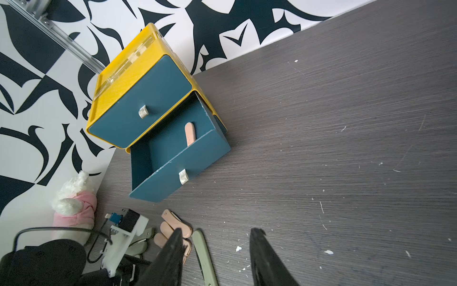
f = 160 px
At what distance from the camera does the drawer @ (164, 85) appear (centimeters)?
26.6
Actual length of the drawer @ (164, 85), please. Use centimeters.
17.8
